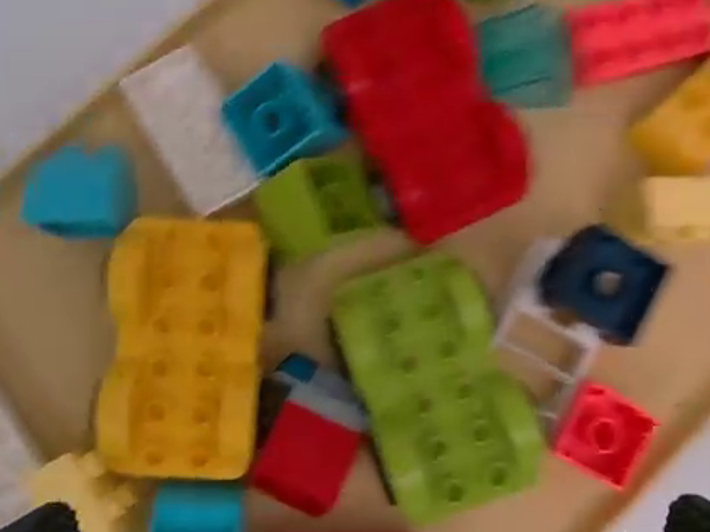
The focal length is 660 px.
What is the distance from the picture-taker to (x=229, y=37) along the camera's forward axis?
28.7 centimetres

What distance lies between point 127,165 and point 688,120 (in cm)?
23.4

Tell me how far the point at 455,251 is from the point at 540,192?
0.046 meters

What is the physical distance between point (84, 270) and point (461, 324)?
155mm

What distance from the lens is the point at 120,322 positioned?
0.243 meters

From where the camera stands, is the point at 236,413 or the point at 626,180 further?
the point at 626,180

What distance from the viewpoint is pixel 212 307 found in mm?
246

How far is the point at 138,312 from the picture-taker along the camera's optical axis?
240 millimetres

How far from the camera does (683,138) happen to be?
10.74 inches

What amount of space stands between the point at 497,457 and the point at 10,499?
0.606 feet

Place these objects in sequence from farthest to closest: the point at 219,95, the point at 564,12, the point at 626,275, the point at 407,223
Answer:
the point at 564,12
the point at 219,95
the point at 407,223
the point at 626,275

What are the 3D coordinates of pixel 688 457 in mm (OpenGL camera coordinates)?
(145, -83, -276)

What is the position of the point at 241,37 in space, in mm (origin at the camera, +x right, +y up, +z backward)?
(-49, 98, -287)

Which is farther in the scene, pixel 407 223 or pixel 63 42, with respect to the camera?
pixel 63 42

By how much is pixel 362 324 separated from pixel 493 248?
72mm

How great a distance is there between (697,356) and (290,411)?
6.92 inches

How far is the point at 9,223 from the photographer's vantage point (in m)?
0.273

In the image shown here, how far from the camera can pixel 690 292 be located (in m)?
0.282

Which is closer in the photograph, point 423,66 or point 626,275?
point 626,275

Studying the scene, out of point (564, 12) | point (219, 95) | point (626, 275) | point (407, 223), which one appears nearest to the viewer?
point (626, 275)

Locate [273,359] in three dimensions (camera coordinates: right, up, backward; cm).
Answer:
(-3.3, -3.9, -27.0)

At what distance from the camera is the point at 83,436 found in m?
0.263

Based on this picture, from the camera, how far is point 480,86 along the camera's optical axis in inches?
10.36
